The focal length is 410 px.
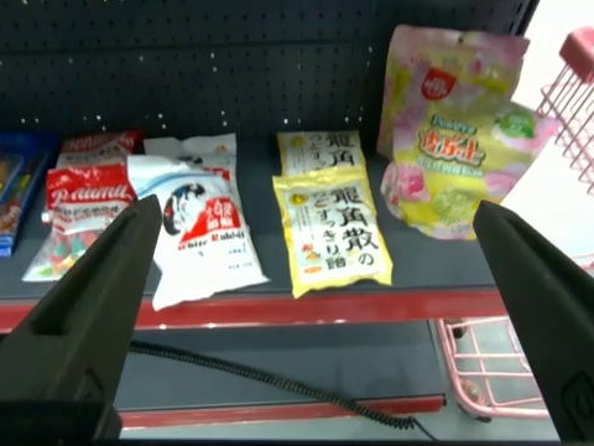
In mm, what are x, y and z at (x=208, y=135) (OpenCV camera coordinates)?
(-138, -134, 629)

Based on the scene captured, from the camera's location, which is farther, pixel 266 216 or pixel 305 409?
pixel 305 409

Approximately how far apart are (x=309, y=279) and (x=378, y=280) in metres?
0.081

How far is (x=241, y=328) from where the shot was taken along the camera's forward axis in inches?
32.22

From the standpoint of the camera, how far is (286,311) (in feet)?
1.551

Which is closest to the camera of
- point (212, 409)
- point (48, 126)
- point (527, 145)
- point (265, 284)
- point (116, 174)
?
point (527, 145)

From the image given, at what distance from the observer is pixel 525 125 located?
420 mm

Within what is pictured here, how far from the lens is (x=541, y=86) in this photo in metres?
0.547

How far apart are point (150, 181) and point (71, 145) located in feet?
0.668

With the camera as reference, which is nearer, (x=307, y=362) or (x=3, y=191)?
(x=3, y=191)

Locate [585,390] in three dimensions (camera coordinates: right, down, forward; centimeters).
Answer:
(5.7, 3.3, 8.1)

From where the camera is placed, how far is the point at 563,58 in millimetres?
470

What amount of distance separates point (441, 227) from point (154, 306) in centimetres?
35.9

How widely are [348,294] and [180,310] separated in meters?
0.193

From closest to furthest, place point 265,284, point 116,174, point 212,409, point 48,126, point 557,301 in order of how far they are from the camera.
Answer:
1. point 557,301
2. point 265,284
3. point 116,174
4. point 48,126
5. point 212,409

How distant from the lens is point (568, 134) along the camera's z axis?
0.475 meters

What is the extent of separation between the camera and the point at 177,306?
457mm

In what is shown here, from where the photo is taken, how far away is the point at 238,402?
2.411ft

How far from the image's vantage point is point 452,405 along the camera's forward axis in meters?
0.791

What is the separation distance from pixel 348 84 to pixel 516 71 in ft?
0.685

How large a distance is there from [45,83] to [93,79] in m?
0.066

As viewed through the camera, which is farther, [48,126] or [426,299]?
[48,126]

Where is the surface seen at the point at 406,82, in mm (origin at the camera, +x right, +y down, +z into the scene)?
(126, -162, 478)
